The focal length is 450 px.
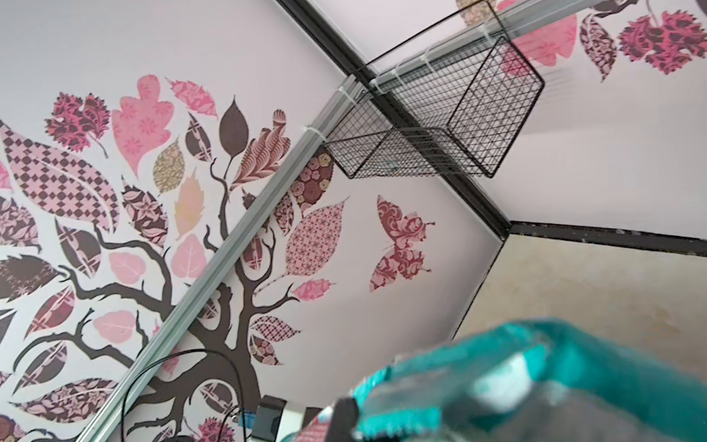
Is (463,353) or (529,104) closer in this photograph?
(463,353)

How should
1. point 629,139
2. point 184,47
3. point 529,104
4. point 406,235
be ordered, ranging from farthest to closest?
point 406,235, point 184,47, point 629,139, point 529,104

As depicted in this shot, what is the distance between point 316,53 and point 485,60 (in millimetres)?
354

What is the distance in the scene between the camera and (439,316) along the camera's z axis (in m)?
0.966

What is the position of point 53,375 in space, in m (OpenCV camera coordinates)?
(-0.432, 0.204, 0.691)

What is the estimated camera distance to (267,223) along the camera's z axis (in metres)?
0.805

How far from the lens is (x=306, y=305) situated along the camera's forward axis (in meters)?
0.847

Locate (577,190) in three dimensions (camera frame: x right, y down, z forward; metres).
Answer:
(0.381, -0.053, 0.760)

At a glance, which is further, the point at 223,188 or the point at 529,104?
the point at 223,188

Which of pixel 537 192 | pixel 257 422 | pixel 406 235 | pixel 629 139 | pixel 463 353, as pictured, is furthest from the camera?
pixel 406 235

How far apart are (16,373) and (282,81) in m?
0.568

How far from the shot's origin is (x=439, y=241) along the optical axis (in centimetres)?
95.7

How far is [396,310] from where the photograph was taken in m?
0.924

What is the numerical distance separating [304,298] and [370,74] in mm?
408

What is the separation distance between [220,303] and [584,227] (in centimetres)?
65.9

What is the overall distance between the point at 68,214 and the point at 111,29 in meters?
0.273

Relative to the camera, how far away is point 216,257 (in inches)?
29.73

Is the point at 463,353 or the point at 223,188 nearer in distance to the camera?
the point at 463,353

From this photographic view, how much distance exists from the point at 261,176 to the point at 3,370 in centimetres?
44.0

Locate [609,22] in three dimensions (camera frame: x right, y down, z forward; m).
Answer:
(0.287, -0.210, 0.480)

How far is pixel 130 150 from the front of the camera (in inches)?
27.78

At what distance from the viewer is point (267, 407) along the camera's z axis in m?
0.461

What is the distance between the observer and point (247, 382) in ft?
2.663
